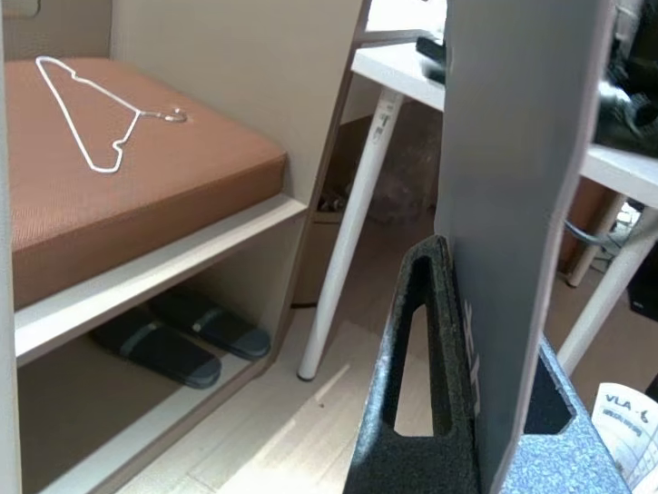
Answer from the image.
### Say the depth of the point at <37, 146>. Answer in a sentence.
The estimated depth of the point at <37, 146> from the camera is 84 cm.

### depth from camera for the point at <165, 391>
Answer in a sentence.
The point at <165, 391> lies at roughly 112 cm from the camera.

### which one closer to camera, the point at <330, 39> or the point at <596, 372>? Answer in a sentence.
The nearer to the camera, of the point at <330, 39> and the point at <596, 372>, is the point at <330, 39>.

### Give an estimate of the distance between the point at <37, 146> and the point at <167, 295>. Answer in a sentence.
Going straight from the point at <37, 146> to the point at <167, 295> covers 51 cm.

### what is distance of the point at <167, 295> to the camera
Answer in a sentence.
The z-distance from the camera to the point at <167, 295> is 128 cm.

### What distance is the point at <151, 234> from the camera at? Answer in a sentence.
Measured from the camera, the point at <151, 234> is 84 cm away.

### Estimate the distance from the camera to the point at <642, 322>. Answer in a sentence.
The camera sees the point at <642, 322> at a depth of 191 cm.

